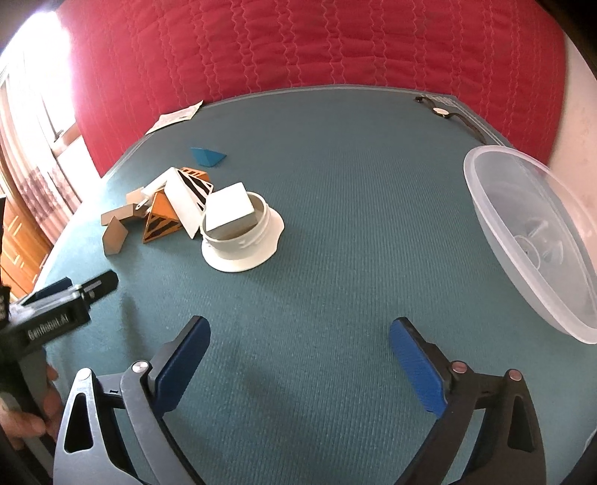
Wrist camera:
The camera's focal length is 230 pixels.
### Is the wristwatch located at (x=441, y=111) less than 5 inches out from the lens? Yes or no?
No.

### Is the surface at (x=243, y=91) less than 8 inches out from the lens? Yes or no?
No.

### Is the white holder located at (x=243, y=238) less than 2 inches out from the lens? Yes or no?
No.

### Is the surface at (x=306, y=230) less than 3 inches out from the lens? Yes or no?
No.

